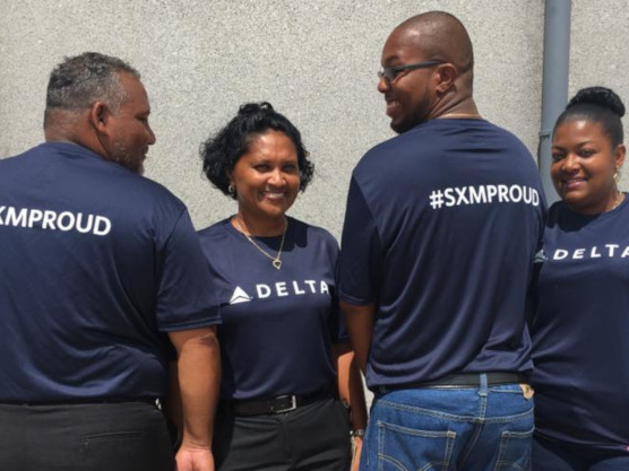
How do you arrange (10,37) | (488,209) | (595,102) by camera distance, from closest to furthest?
(488,209), (595,102), (10,37)

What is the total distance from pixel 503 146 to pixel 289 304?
0.79m

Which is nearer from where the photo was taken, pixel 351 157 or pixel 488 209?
pixel 488 209

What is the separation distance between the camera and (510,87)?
361 cm

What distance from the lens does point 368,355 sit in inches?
84.3

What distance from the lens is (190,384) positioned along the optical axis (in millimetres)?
2077

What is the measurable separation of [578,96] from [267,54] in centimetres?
164

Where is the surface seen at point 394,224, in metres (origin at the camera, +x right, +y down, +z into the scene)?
(0.21, -0.03, 1.92)

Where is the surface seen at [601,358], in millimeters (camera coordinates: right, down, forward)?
(832, 358, 2115)

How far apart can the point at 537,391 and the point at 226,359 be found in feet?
3.11

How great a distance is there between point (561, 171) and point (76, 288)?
4.77 feet

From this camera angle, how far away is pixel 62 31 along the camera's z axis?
3.52 metres

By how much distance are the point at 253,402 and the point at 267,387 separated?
0.06m

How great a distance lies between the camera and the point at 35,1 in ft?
11.5

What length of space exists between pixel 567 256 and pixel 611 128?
45 cm

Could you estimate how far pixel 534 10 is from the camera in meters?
3.60

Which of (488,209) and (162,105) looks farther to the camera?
(162,105)

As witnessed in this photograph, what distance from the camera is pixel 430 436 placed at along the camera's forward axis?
190cm

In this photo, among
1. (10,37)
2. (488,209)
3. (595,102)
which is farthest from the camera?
(10,37)

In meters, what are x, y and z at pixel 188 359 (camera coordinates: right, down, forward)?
(-0.35, 0.35, 2.08)

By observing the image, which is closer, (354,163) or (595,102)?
(595,102)

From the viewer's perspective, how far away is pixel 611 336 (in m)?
2.10

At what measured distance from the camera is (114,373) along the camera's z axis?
198cm
